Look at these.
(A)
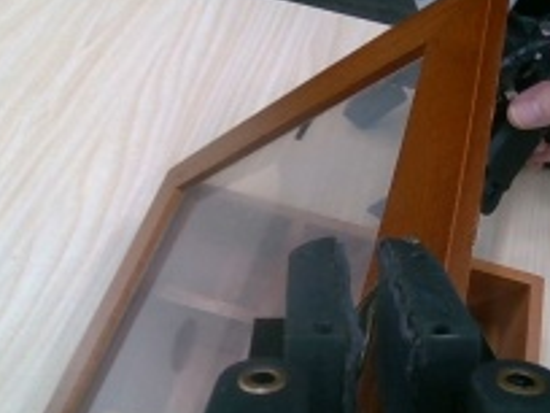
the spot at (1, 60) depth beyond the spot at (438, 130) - 28.6 cm
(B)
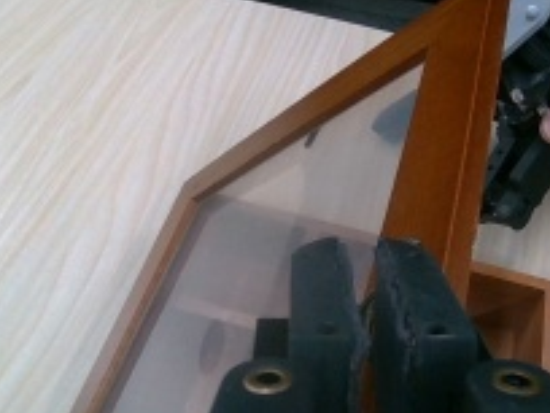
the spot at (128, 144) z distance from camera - 41.4 cm
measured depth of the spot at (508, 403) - 6.6 cm
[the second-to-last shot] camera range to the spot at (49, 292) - 33.3 cm
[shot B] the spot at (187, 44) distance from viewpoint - 47.9 cm
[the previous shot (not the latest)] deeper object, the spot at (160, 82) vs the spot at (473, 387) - the spot at (160, 82)
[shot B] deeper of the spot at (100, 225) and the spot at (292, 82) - the spot at (292, 82)
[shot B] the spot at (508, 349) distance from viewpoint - 29.9 cm
